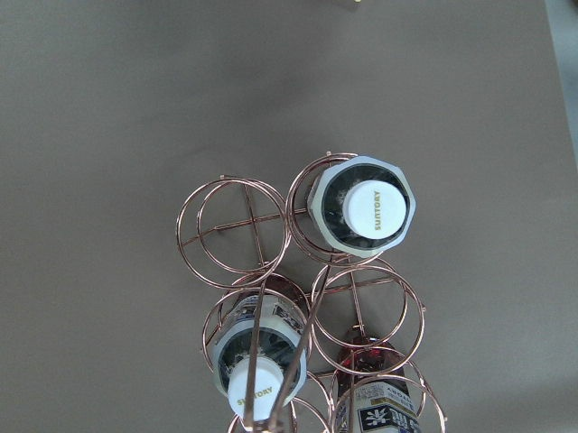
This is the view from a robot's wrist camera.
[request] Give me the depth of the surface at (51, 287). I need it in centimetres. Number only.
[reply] 45.5
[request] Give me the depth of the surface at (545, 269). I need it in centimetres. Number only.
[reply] 42.4
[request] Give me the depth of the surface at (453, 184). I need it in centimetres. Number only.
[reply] 42.2
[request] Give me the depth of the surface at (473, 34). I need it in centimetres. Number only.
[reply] 40.9
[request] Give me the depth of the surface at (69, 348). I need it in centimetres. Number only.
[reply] 46.0
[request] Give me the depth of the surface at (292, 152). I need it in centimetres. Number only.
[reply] 42.9
